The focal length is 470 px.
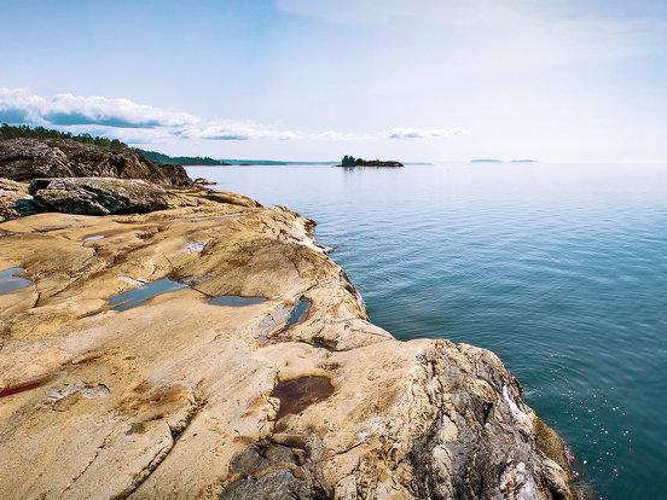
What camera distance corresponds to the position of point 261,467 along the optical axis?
3.62m

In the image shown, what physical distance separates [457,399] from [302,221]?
21263 mm

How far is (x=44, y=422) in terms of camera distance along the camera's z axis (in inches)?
153

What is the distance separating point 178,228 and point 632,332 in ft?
37.2

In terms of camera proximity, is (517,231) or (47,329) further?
(517,231)

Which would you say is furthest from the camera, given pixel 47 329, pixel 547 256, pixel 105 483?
pixel 547 256

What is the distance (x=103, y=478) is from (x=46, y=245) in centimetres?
917

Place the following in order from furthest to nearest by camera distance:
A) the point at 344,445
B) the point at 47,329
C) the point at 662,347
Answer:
1. the point at 662,347
2. the point at 47,329
3. the point at 344,445

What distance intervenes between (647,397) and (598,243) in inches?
607

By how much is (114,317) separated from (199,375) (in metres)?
2.34

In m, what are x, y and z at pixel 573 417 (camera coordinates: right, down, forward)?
(3.63, 2.60, 7.73)

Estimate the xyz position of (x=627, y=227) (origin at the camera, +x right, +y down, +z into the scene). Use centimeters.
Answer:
(1526, -118, 2670)

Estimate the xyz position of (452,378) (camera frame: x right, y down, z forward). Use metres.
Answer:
(1.24, 1.41, 5.32)

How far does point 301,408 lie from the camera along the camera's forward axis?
447cm

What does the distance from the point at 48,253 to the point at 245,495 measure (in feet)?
30.0

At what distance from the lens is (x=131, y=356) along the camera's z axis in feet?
17.5

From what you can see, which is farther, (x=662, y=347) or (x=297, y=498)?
(x=662, y=347)

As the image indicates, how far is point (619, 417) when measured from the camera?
777 cm

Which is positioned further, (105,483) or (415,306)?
(415,306)

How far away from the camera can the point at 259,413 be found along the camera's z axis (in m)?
4.34

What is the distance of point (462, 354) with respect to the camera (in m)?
5.92

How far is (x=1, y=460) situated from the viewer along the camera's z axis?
11.3ft

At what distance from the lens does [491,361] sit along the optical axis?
20.5 feet
